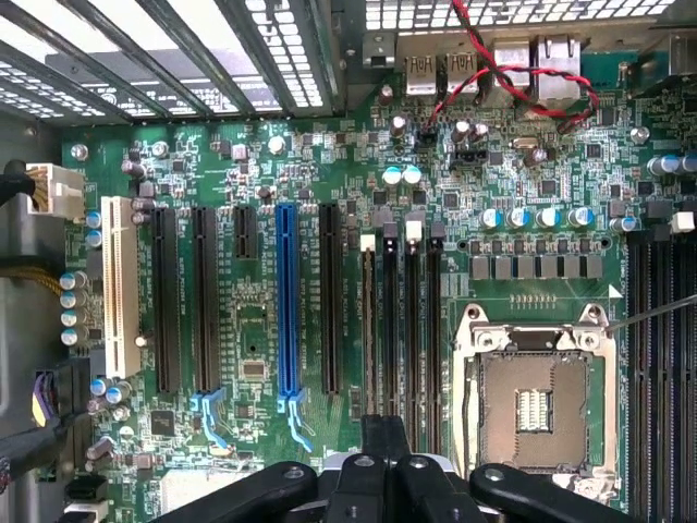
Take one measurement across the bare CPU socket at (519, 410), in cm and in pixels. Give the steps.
True span ≈ 4.8 cm
Endpoints: (482, 410), (585, 412)
Apparent span = √((585 - 482)² + (412 - 410)²) = 103 px
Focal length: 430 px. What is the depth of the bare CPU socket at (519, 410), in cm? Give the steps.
Distance from the camera = focal length × true span / apparent span = 430 × 4.8 / 103 = 20.0 cm
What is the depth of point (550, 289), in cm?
20.3
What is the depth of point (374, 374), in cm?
20.7
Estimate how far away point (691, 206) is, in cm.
19.2
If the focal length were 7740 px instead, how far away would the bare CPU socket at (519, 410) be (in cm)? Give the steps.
Distance from the camera = focal length × true span / apparent span = 7740 × 4.8 / 103 = 360.7 cm
